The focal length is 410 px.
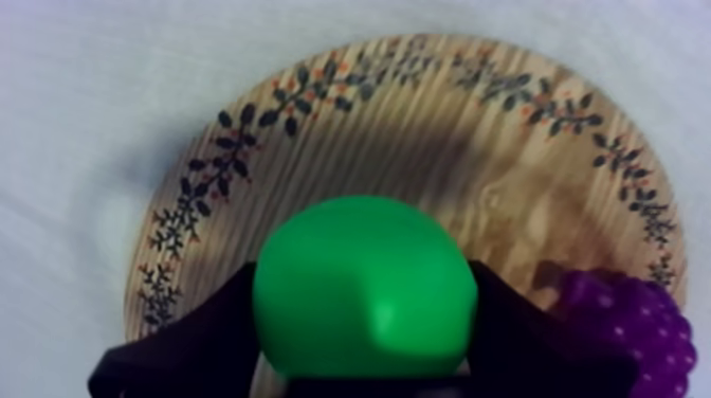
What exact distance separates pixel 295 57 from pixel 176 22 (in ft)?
0.225

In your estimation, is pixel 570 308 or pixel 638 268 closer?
pixel 570 308

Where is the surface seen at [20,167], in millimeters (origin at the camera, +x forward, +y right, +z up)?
(192, -209, 21)

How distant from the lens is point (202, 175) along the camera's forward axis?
18.0cm

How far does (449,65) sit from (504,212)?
2.97 inches

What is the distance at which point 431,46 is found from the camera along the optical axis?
0.177 meters

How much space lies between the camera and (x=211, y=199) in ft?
0.599

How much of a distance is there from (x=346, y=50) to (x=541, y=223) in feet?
0.417

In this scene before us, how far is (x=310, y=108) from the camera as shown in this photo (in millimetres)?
179

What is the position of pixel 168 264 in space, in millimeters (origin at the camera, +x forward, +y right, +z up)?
(185, -92, -31)

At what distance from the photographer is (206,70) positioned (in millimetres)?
185

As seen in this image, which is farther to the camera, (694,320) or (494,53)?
(694,320)

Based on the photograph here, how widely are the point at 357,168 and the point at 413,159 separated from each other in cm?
2.6

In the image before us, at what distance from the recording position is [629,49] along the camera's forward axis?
0.584ft

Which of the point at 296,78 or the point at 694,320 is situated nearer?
the point at 296,78

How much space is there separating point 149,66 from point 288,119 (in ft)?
0.276

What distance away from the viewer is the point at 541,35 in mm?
180

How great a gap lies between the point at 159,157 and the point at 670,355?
0.277m

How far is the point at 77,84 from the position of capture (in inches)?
7.34

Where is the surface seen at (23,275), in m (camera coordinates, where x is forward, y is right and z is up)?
(0.200, -0.217, -0.048)

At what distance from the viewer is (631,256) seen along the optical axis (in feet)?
0.625
